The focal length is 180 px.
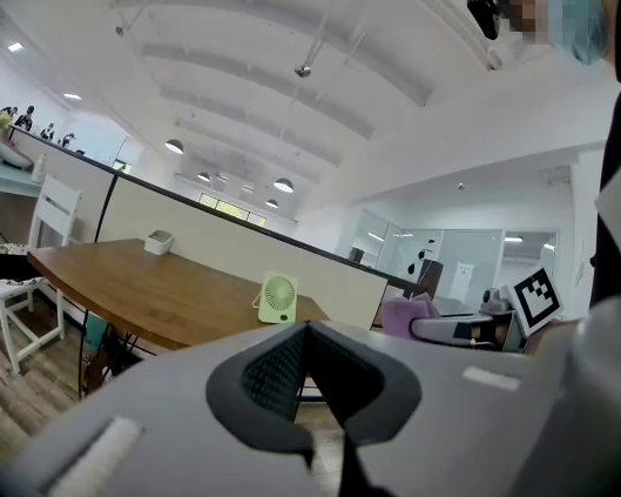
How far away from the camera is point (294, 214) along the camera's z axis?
6389mm

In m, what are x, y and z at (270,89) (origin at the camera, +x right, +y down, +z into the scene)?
(-0.820, -3.213, 2.762)

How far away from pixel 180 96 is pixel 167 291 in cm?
544.9

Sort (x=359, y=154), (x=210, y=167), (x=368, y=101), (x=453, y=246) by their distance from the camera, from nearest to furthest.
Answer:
(x=368, y=101) → (x=453, y=246) → (x=359, y=154) → (x=210, y=167)

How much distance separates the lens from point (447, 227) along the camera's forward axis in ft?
10.578

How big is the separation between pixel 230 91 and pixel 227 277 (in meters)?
4.420

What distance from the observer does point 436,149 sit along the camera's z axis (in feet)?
5.731

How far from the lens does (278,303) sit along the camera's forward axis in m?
0.565

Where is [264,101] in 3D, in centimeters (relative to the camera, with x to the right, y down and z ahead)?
(-103.0, -326.0, 313.4)

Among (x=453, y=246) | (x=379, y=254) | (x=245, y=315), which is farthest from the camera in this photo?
(x=379, y=254)

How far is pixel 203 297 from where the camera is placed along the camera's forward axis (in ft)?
1.689

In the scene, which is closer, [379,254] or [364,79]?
[364,79]

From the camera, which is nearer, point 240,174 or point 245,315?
point 245,315

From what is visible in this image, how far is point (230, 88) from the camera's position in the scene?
9.229 ft

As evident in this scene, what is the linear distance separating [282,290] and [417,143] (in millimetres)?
2787

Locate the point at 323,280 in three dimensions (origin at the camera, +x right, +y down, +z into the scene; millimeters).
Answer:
(77, 191, 1052)

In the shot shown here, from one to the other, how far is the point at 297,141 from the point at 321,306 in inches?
179.99

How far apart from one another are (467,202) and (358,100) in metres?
2.891

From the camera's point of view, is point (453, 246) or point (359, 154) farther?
point (359, 154)

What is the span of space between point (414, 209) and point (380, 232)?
1.058 m

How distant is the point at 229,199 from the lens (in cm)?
562.0

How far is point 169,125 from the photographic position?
3636 mm

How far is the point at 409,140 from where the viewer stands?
2.281m
